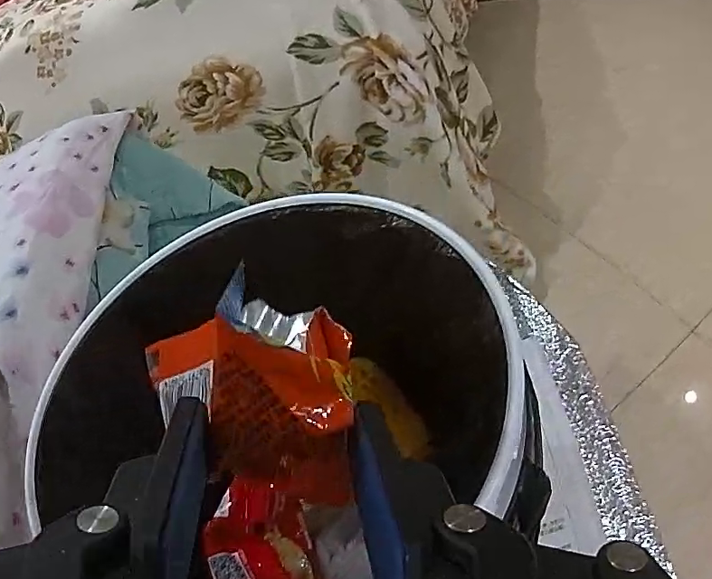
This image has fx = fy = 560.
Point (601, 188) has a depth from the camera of 836mm.
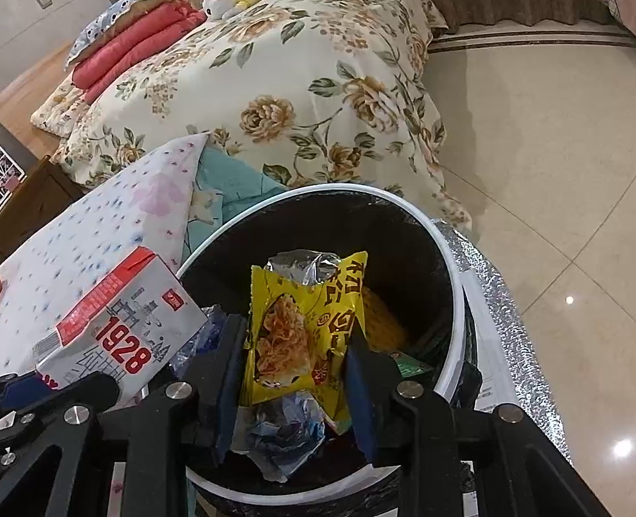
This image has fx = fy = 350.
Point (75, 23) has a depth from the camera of 1386mm.
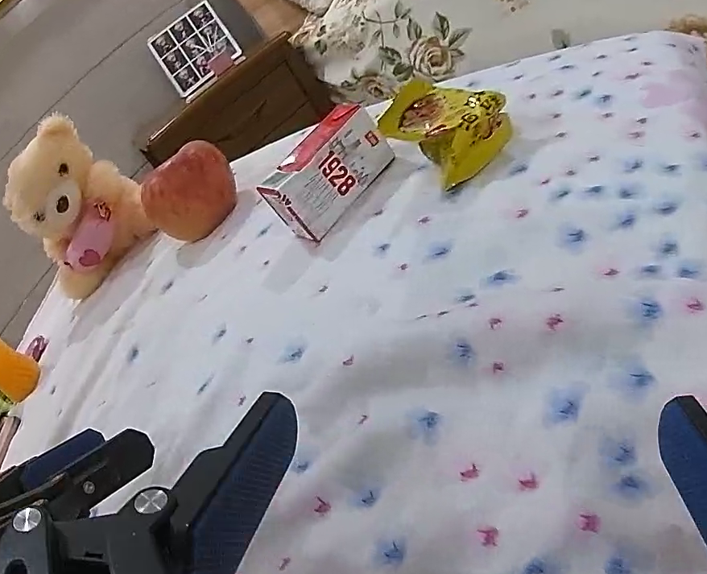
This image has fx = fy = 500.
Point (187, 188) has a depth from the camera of 410mm.
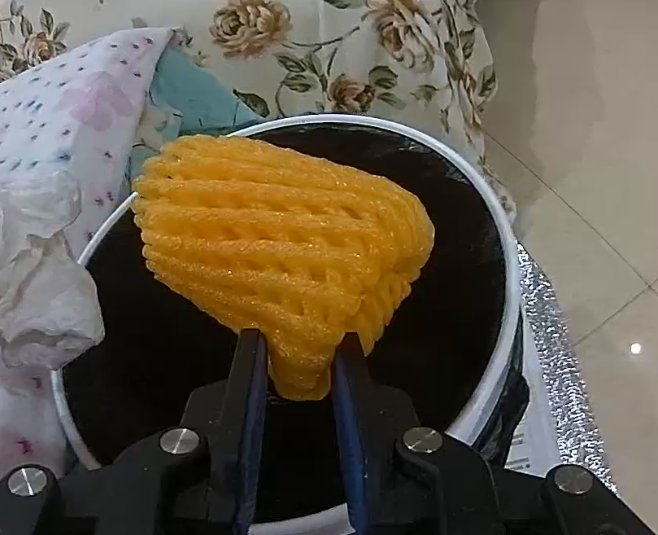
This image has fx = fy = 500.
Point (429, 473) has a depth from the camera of 73mm.
